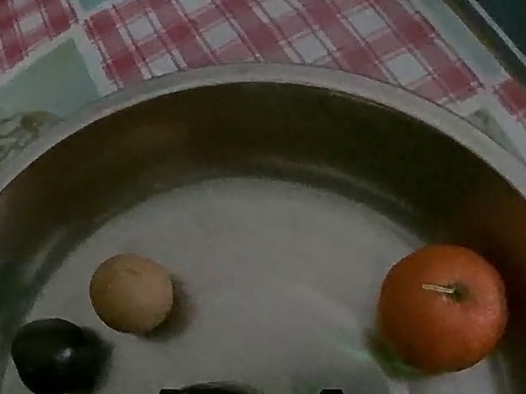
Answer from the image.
Does the tan round fruit located at 131,295 fall inside the right half of the frame?
Options: no | yes
Answer:
no
If you push the tan round fruit located at 131,295 toward the centre of the photo, on which side of it are you, left or right?
Options: left | right
Answer:
left
